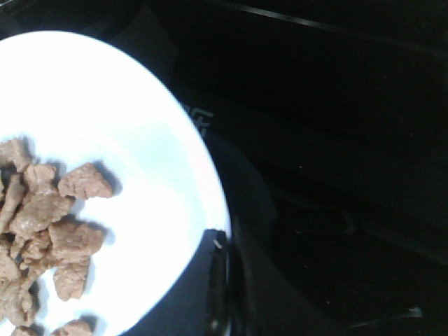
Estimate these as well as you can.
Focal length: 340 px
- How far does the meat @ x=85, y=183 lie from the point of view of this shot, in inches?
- The camera is 5.7 in from the meat @ x=85, y=183.
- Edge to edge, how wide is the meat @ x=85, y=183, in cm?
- Around 1.4 cm, I'd say.
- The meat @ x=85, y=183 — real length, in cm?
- About 2.1 cm, I think.
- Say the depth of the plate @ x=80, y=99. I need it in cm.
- Looks like 14.1 cm.
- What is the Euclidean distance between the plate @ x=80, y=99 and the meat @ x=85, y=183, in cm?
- About 3.5 cm, straight-line.
